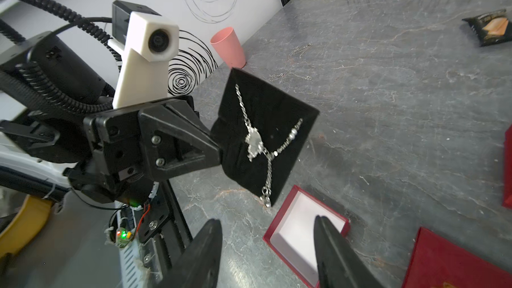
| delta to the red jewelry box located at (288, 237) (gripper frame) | 2.9 centimeters right, 17.4 centimeters down, 10.9 centimeters forward |
